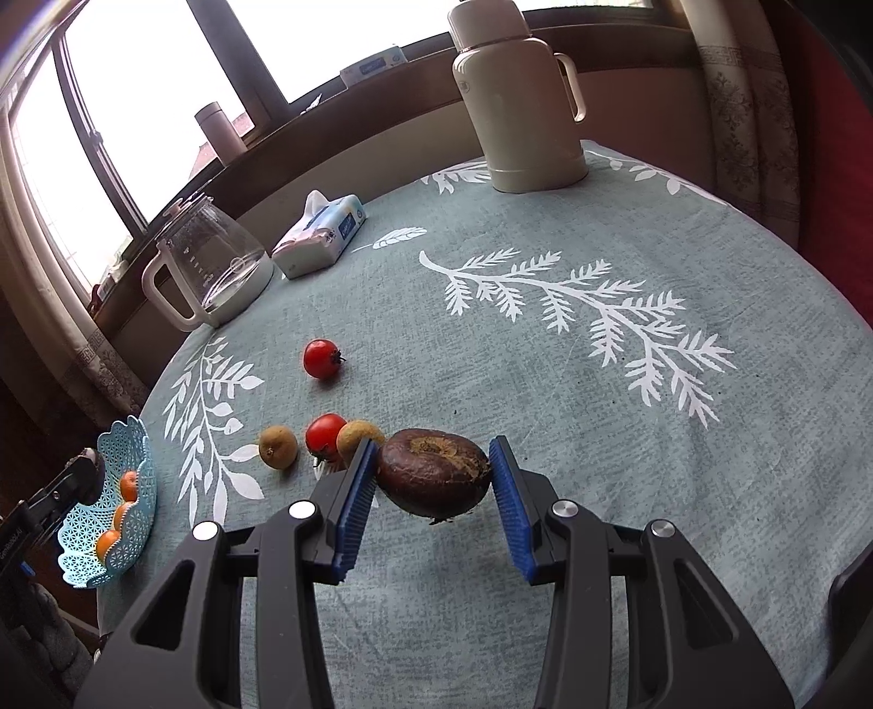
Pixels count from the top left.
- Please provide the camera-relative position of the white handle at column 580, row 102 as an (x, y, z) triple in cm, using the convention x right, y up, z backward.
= [18.4, 32.4, -29.9]
